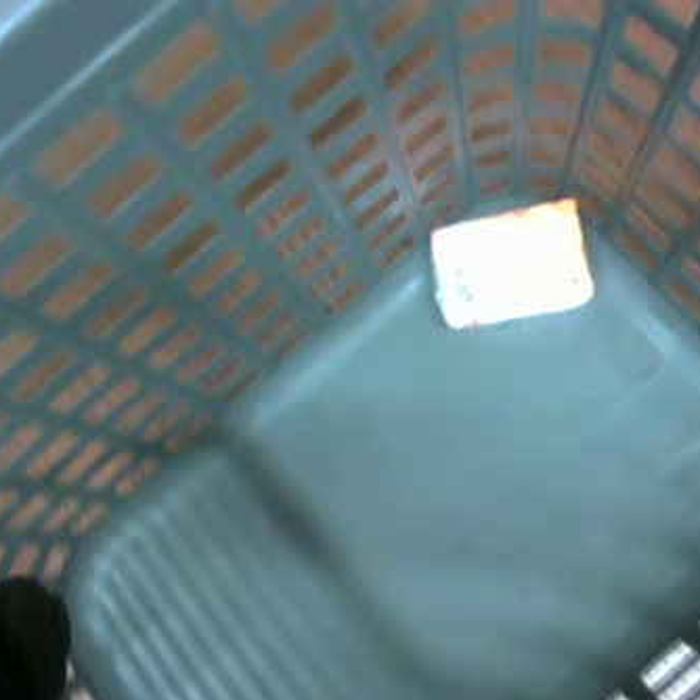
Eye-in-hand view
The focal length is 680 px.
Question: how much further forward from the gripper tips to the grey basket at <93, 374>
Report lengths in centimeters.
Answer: 16.6 centimeters.

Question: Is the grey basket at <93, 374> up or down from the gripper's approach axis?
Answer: Down.

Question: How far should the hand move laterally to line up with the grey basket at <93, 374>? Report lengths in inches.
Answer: Left: 4.4 inches.

